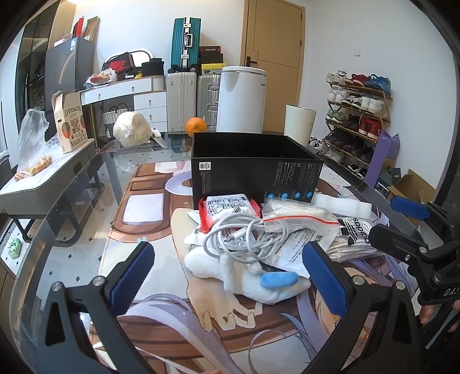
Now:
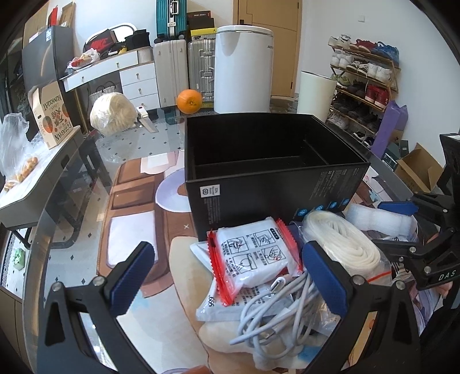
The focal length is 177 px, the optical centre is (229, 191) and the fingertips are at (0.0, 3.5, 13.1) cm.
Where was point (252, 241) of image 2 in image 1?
[227, 200]
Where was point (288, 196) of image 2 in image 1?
[257, 179]
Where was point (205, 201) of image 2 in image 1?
[201, 173]
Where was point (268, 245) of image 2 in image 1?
[237, 202]
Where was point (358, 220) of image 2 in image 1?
[317, 203]
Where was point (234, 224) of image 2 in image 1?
[218, 194]
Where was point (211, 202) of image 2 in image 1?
[205, 175]
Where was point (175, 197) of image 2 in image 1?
[180, 187]
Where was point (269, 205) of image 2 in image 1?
[244, 186]
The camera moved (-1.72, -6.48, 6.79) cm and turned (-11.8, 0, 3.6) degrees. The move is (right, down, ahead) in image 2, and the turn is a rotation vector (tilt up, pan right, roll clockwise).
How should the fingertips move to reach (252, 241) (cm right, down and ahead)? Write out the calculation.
Same point in image 1: (227, 200)
Lens distortion: small
Corrected for the turn = (227, 200) rotated by (11.8, 0, -3.6) degrees = (226, 163)
Shift in y = 163 - 241 = -78 px
Pixels from centre = 163 - 191 = -28 px
Depth = (focal length * move down - pixels from centre * move ahead) / shift = (177 * (-6.48) - (-28) * 6.79) / (-78) = (-1146.96 - (-190.12)) / (-78) = -956.84 / (-78) = 12.3 cm
Right of the camera ≈ 1.7 cm
Down from the camera ≈ 3.6 cm
Offset = (right, down, depth) - fingertips = (1.7, 3.6, 12.3) - (0.0, 3.5, 13.1) = (1.7, 0.1, -0.8) cm
If I closed now, would that point be between the fingertips? yes
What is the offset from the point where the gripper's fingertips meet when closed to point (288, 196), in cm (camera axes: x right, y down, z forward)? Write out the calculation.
Same point in image 1: (257, 179)
Lens distortion: small
Corrected for the turn = (257, 179) rotated by (11.8, 0, -3.6) degrees = (256, 140)
Shift in y = 140 - 196 = -56 px
Pixels from centre = 140 - 191 = -51 px
Depth = (focal length * move down - pixels from centre * move ahead) / shift = (177 * (-6.48) - (-51) * 6.79) / (-56) = (-1146.96 - (-346.29)) / (-56) = -800.67 / (-56) = 14.3 cm
Right of the camera ≈ 5.1 cm
Down from the camera ≈ 0.4 cm
Offset = (right, down, depth) - fingertips = (5.1, 0.4, 14.3) - (0.0, 3.5, 13.1) = (5.1, -3.1, 1.2) cm
If I closed now, would that point be between the fingertips? no
